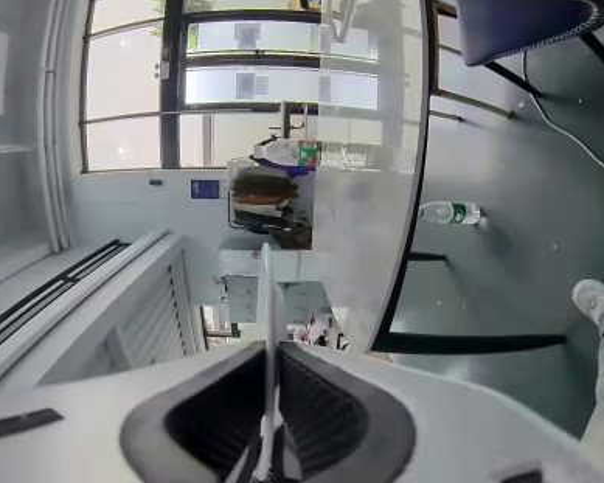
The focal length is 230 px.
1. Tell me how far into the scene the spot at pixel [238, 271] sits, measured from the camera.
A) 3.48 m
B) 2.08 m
A
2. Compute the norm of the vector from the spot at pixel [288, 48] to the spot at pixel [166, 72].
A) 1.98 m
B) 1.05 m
A
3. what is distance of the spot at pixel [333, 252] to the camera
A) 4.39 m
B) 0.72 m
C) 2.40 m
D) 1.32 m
B
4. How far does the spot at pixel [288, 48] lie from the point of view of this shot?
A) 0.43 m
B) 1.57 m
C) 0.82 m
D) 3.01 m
D
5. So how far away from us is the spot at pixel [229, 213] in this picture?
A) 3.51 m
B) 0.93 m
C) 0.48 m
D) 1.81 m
A
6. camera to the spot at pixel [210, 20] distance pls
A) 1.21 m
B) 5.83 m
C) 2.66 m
C
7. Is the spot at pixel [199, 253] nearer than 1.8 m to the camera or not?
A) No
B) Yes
A
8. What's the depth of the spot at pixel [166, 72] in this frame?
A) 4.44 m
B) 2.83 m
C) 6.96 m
B
